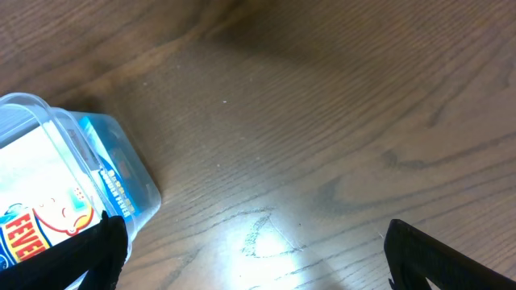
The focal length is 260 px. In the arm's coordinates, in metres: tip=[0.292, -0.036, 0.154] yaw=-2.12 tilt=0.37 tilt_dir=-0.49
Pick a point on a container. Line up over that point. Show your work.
Container: at (85, 157)
Going straight down, the gripper lands at: (260, 168)
Offset right in the image ≈ -0.138 m
Offset up in the image ≈ 0.016 m
Image right, in the arm's axes = (cos(yaw), sin(yaw)) = (cos(-2.12), sin(-2.12)) = (-0.522, -0.853)
Image up, in the arm's axes = (-sin(yaw), cos(yaw)) = (0.853, -0.522)
Move = offset right · image right + offset up · image up = -0.138 · (-0.522, -0.853) + 0.016 · (0.853, -0.522) = (0.086, 0.109) m
Target = tip + move = (0.292, -0.036) + (0.086, 0.109) = (0.378, 0.073) m
Length of the move = √(0.086² + 0.109²) = 0.139 m
Lined up before the move (within 0.02 m)? 0.139 ≥ 0.02, so no
